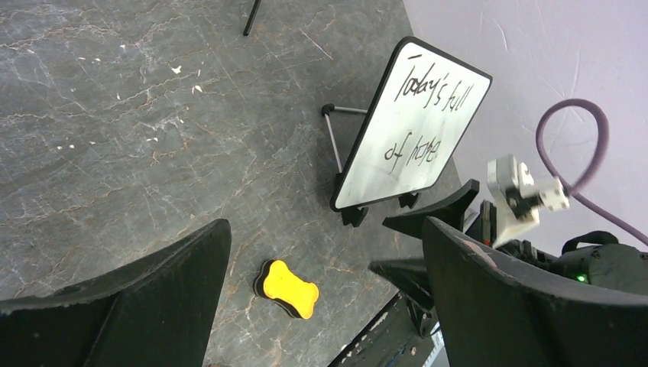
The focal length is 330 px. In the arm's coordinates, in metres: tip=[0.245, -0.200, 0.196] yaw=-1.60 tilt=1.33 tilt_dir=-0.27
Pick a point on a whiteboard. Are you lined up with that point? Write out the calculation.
Whiteboard: pixel (432, 88)
Where the gripper would land if lowered straight down: (169, 262)
Gap right in the picture ≈ 0.226 m
Gap up in the picture ≈ 0.213 m
Picture right, in the arm's axes = (cos(yaw), sin(yaw)) = (cos(-1.60), sin(-1.60)) = (-0.029, -1.000)
Picture up, in the arm's axes = (-sin(yaw), cos(yaw)) = (1.000, -0.029)
Move = gap right × picture right + gap up × picture up = 0.226 × (-0.029, -1.000) + 0.213 × (1.000, -0.029) = (0.206, -0.232) m
New position = tip + move = (0.245, -0.200) + (0.206, -0.232) = (0.451, -0.432) m
Length of the move = √(0.206² + (-0.232)²) = 0.310 m
Lined up (within 0.02 m)? 0.310 ≥ 0.02, so no
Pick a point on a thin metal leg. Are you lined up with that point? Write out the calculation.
Thin metal leg: pixel (336, 107)
Where the gripper would land if lowered straight down: (169, 262)
Gap right in the picture ≈ 0.196 m
Gap up in the picture ≈ 0.235 m
Picture right, in the arm's axes = (cos(yaw), sin(yaw)) = (cos(-1.60), sin(-1.60)) = (-0.029, -1.000)
Picture up, in the arm's axes = (-sin(yaw), cos(yaw)) = (1.000, -0.029)
Move = gap right × picture right + gap up × picture up = 0.196 × (-0.029, -1.000) + 0.235 × (1.000, -0.029) = (0.229, -0.203) m
New position = tip + move = (0.245, -0.200) + (0.229, -0.203) = (0.474, -0.403) m
Length of the move = √(0.229² + (-0.203)²) = 0.306 m
Lined up (within 0.02 m)? 0.306 ≥ 0.02, so no
